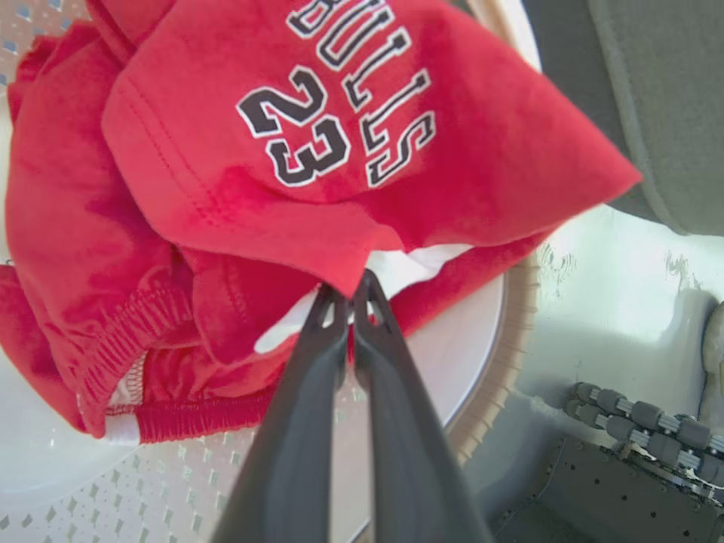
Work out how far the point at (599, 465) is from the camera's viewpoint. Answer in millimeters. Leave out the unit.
324
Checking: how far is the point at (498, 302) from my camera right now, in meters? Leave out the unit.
0.128
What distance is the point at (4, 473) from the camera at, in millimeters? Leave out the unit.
172
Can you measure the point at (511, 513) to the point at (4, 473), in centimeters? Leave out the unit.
37.2
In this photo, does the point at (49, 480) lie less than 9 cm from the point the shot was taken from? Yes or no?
no
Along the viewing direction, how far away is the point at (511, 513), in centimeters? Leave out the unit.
33.6
